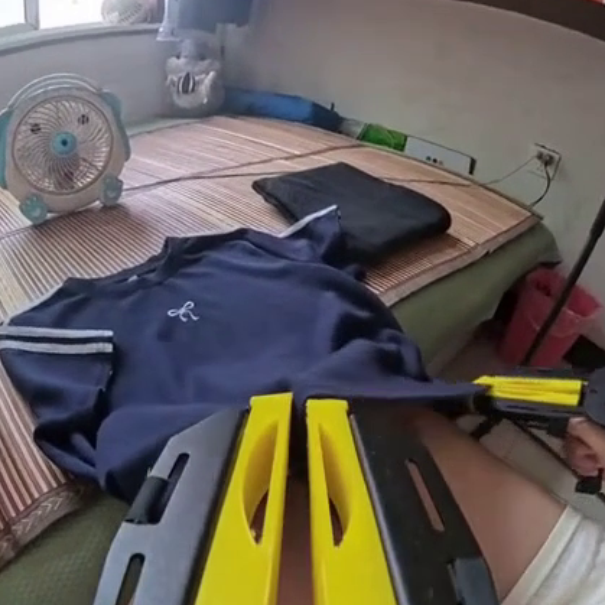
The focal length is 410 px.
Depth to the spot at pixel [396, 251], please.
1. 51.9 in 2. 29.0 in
2
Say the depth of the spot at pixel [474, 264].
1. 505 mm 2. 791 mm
2
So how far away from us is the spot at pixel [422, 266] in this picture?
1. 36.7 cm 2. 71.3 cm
2
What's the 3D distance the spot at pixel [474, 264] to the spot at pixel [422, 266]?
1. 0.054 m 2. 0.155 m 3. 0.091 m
2
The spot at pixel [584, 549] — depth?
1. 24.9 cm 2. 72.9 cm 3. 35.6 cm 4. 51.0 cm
1
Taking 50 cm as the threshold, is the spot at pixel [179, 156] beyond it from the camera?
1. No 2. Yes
2
